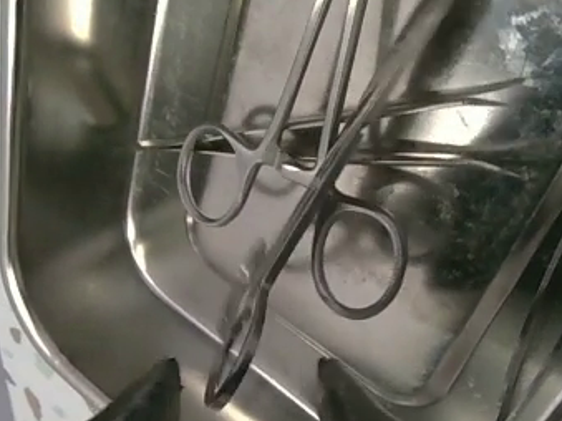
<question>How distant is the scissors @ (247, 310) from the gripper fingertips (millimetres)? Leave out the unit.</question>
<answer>59</answer>
